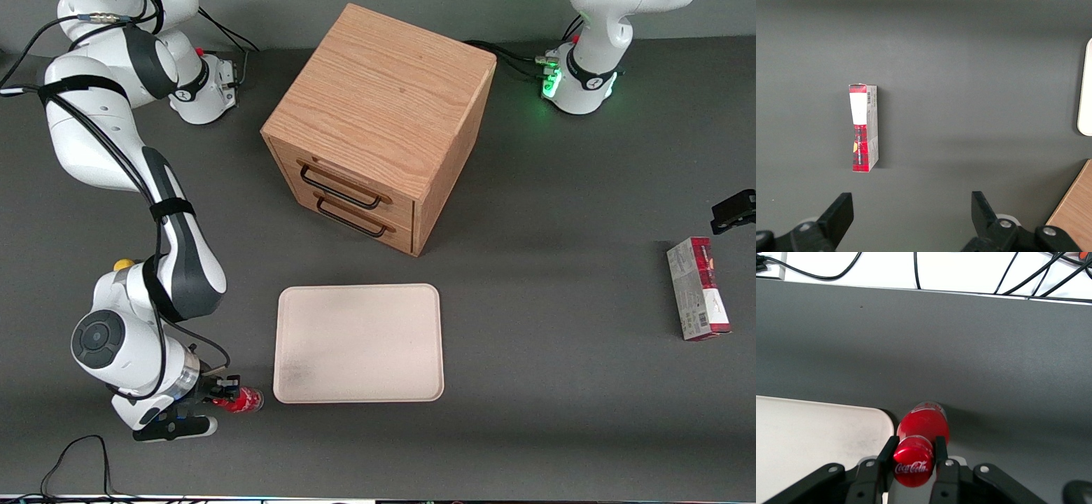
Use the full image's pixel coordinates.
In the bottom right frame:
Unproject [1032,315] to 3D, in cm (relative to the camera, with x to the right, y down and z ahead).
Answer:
(15.6, -9.4, 29.6)

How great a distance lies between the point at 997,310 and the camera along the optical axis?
0.987 feet

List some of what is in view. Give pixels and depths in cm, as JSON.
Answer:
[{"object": "coke bottle", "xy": [922, 425], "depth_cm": 18.2}, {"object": "tray", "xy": [814, 431], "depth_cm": 31.7}, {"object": "red cap", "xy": [912, 464], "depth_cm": 12.8}]

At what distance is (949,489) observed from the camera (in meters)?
0.08

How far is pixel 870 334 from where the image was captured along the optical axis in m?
0.32

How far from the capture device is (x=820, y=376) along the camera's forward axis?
1.053 feet

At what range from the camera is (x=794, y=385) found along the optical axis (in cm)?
32.4

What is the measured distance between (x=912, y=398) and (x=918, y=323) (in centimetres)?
11.6

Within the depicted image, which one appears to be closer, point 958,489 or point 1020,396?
point 958,489

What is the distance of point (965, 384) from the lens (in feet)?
0.99

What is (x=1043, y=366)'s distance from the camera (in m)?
0.29

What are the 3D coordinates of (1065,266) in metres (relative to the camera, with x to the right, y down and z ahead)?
(0.209, -0.169, 0.302)

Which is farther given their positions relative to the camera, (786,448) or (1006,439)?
(786,448)

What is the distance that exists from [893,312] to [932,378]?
0.12 m

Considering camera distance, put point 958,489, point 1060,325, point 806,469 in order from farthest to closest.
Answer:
point 806,469
point 1060,325
point 958,489

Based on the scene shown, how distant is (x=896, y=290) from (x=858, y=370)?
5.47 inches

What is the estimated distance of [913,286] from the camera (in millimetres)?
320
